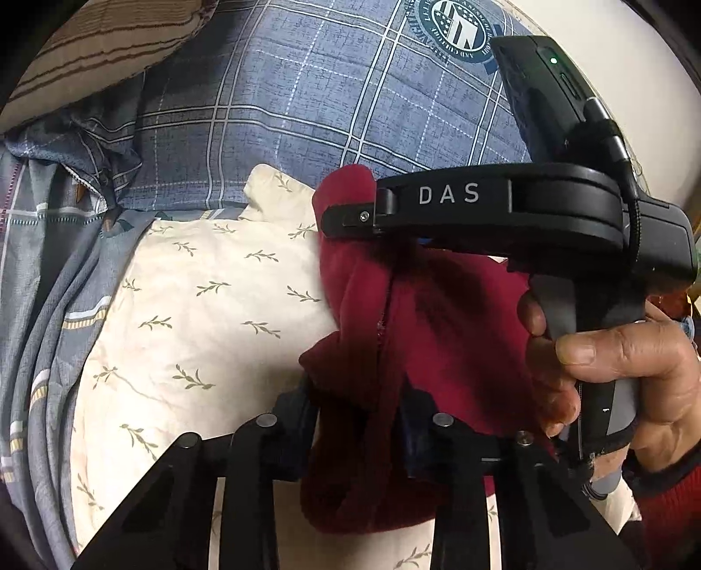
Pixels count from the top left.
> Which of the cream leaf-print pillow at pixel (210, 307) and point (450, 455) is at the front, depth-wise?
point (450, 455)
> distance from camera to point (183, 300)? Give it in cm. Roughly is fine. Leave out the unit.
16
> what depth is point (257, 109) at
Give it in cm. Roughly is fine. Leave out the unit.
22
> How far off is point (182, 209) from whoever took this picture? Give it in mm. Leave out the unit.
259
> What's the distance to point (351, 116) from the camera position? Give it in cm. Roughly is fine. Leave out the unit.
25
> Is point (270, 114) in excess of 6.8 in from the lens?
yes
